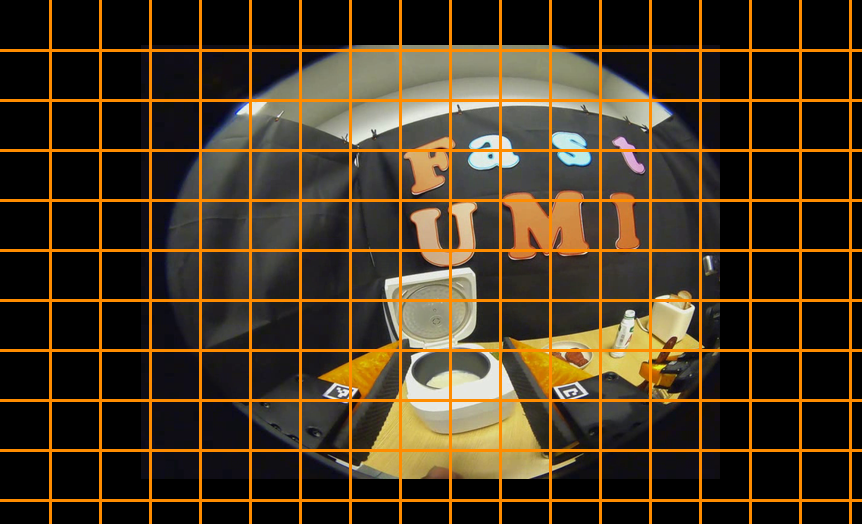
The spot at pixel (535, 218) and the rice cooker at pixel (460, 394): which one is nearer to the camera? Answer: I'd say the rice cooker at pixel (460, 394).
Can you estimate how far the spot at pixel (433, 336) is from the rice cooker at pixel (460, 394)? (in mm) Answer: Somewhere around 264 mm.
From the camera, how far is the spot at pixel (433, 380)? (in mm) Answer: Its depth is about 479 mm.
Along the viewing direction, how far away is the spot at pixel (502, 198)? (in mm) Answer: Roughly 737 mm from the viewpoint.
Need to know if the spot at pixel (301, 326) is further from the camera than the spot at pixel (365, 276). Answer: No.
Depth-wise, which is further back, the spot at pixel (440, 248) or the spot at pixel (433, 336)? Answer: The more distant is the spot at pixel (440, 248).
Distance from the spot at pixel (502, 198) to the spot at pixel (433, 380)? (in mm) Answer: About 818 mm apart.
